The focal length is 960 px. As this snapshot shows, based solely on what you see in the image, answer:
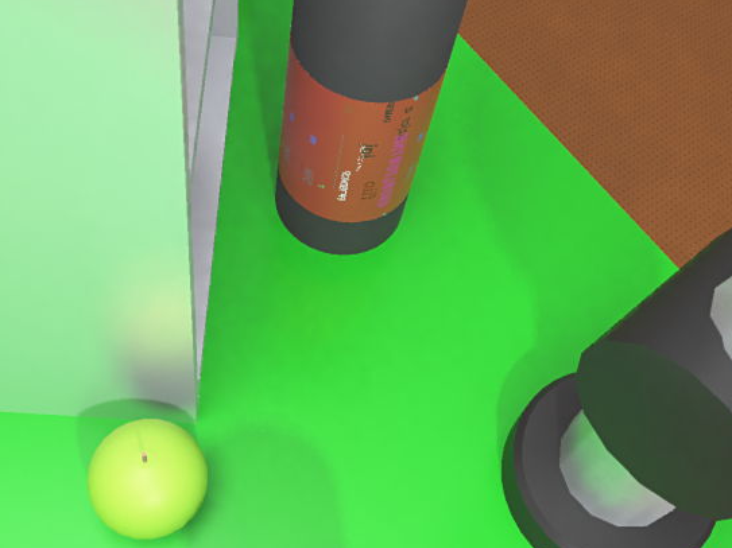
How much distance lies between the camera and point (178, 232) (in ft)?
1.254

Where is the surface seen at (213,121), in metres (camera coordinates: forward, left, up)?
(0.658, 0.104, 0.105)

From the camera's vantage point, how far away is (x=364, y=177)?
1.831ft

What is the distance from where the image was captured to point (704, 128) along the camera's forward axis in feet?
5.783

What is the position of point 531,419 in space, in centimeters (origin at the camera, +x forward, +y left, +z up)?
(55.5, -9.5, -8.4)

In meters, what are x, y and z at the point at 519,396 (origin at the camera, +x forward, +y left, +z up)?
(0.600, -0.096, -0.076)

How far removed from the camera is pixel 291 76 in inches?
20.69

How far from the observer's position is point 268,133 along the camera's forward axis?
2.216 ft

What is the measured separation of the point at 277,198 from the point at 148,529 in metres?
0.237

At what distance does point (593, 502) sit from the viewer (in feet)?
1.711

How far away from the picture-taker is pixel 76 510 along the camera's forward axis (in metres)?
0.529

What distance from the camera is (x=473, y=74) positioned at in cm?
72.9

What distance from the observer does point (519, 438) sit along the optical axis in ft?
1.804
